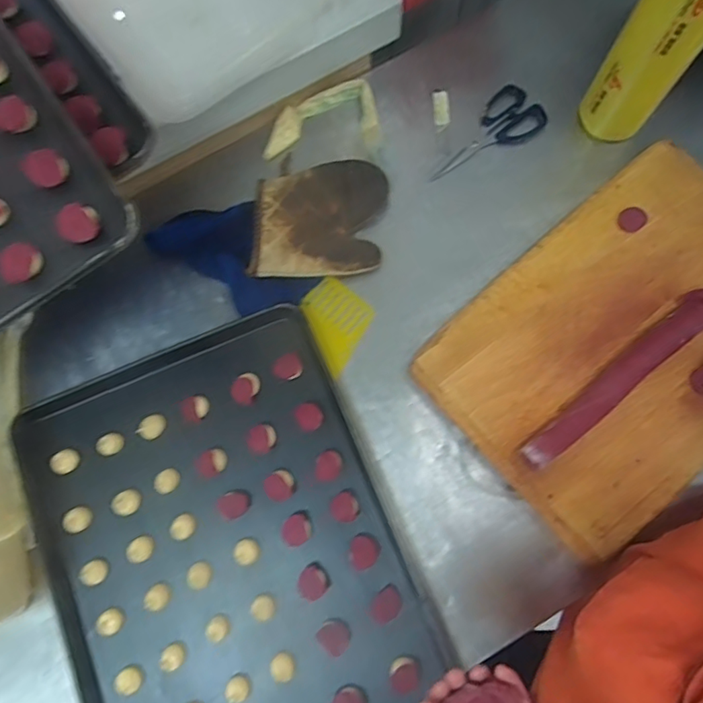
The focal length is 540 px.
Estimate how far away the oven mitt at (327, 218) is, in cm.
72.4
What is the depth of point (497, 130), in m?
0.758
